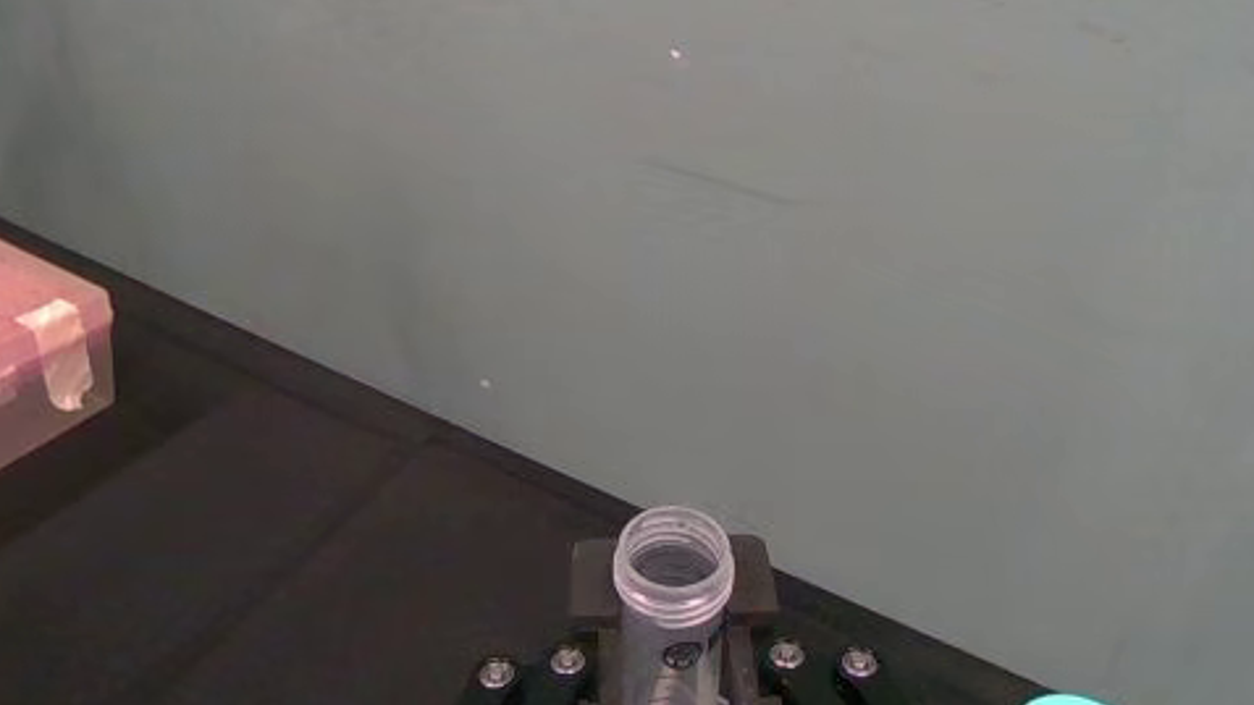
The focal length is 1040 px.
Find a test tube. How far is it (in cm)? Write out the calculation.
Position in the image: (670, 549)
Edges: (623, 643), (720, 643)
Span in pixels = 720 - 623 = 97 px
Real span ≈ 1.4 cm
Depth = focal length × real span / span in pixels = 1040 × 1.4 / 97 = 15.0 cm
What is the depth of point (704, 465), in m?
0.860
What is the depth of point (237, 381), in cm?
45.8
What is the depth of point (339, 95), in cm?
86.3
